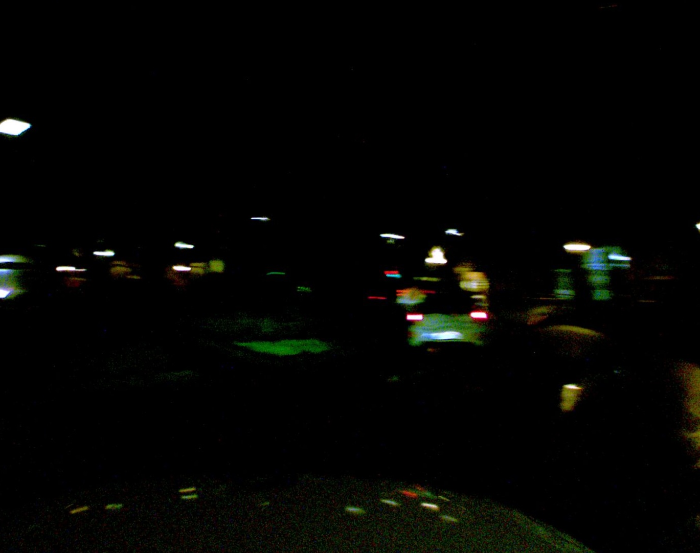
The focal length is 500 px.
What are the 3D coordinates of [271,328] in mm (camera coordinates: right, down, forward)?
(-2062, 1314, 12542)

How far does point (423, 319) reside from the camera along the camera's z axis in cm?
1165

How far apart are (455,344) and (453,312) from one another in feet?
2.26

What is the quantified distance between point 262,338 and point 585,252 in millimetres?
24727

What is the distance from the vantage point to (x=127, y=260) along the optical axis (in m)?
56.6

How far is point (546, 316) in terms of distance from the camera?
26136 millimetres

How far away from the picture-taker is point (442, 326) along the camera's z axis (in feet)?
37.6

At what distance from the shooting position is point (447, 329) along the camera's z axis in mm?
11399

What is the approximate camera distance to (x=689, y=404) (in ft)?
25.1

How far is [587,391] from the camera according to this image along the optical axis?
8.05 metres

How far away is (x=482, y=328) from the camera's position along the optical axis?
11218 mm

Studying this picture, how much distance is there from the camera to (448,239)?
138 ft

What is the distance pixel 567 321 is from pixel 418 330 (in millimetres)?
14167

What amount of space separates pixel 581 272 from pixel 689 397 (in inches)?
995

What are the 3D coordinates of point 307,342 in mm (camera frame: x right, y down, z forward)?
(-988, 1418, 10792)

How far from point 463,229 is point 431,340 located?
30.9 metres

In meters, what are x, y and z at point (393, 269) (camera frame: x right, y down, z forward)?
(3.19, -0.54, 41.71)
